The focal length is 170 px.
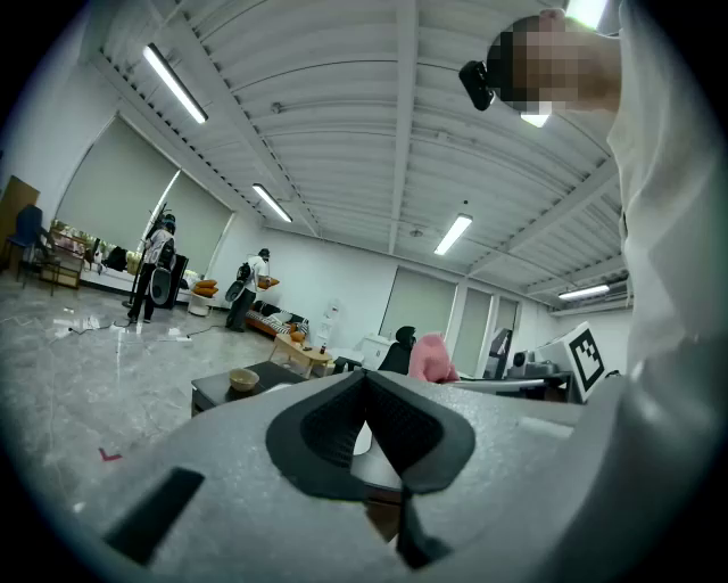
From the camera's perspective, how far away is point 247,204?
3737mm

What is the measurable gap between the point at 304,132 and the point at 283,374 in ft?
7.76

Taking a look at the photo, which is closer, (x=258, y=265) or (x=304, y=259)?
(x=258, y=265)

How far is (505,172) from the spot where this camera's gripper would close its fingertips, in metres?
2.22

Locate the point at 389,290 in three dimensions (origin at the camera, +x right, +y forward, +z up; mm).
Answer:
(599, 3979, -105)

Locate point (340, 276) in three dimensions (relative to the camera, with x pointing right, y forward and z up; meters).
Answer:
(-0.566, 4.139, 0.252)

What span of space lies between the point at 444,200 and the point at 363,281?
98.93 inches

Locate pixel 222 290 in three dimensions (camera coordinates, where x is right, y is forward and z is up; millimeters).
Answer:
(-3717, 3769, -119)

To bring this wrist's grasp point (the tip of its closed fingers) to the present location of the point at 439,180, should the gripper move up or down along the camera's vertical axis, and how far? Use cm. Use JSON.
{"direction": "up", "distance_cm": 131.4}

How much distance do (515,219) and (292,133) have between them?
3.05 m

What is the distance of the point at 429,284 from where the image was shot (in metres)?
4.01

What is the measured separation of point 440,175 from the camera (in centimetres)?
168.9

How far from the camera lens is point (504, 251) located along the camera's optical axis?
236.1 cm

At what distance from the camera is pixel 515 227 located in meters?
1.91

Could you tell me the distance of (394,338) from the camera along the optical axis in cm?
378.7

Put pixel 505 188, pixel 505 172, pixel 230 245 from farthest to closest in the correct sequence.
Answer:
pixel 230 245 → pixel 505 188 → pixel 505 172

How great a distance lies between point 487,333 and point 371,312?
2933 mm

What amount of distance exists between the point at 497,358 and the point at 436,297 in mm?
2443

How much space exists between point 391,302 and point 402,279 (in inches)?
23.88

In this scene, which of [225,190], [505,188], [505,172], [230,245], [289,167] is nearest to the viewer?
[505,172]

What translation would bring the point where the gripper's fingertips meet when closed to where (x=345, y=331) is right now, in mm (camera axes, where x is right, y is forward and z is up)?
(-436, 3731, -989)

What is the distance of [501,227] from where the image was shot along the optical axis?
2.06 meters

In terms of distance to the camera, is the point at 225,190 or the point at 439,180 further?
the point at 225,190

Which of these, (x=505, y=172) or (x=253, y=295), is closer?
(x=505, y=172)

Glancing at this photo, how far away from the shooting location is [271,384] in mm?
641

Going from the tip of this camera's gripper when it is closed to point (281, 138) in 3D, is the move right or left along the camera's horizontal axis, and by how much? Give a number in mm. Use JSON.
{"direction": "left", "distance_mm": 1053}

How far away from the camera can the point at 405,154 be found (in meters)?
1.43
